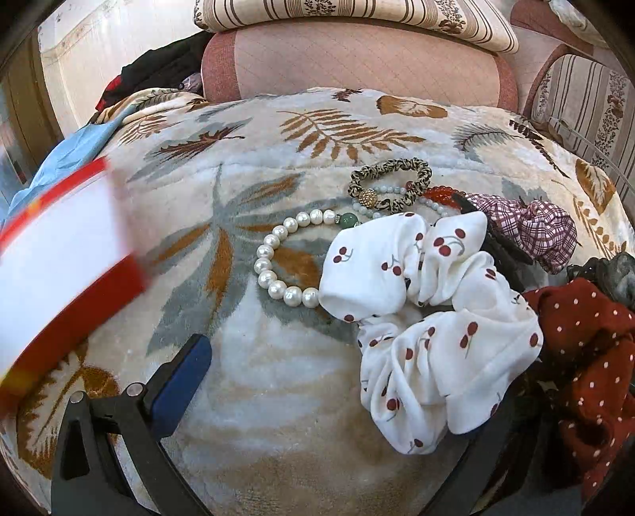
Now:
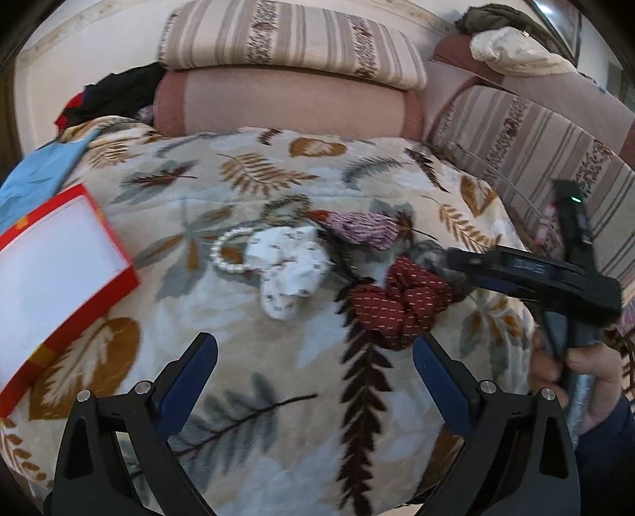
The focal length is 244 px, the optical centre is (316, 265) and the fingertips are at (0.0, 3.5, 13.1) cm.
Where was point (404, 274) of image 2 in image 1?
[602, 317]
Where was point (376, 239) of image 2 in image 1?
[554, 252]
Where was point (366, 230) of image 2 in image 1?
[548, 234]
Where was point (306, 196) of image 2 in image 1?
[423, 162]
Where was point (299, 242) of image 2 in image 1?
[460, 257]
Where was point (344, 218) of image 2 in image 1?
[516, 208]
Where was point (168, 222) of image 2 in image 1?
[190, 203]
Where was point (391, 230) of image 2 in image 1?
[570, 237]
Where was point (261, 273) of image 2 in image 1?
[361, 323]
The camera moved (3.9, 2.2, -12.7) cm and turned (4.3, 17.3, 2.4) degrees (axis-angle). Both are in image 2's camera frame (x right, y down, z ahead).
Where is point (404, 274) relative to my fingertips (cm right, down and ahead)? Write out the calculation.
Same point in image 1: (602, 317)
Lens distortion: too large to triangulate
Depth by eye ≈ 21.3 cm
Right of the camera ≈ 8.1 cm
Down from the camera ≈ 0.8 cm
From the fingertips = (right, down, depth) - fingertips = (8.1, 0.8, 21.3) - (0.0, 3.5, 13.1) = (8.1, -2.7, 8.2) cm
Between the fingers? no
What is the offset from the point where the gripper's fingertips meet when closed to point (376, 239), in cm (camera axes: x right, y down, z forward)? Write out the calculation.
Same point in image 1: (554, 252)
Lens distortion: too large to triangulate
Depth by eye ≈ 25.1 cm
Right of the camera = (x - centre x) · depth / focal length = (376 - 316) · 25.1 / 244 = 6.2 cm
Down from the camera = (y - centre y) · depth / focal length = (239 - 265) · 25.1 / 244 = -2.7 cm
From the fingertips = (right, down, depth) - fingertips = (6.2, -2.7, 25.1) - (0.0, 3.5, 13.1) = (6.2, -6.2, 12.0) cm
Between the fingers? no
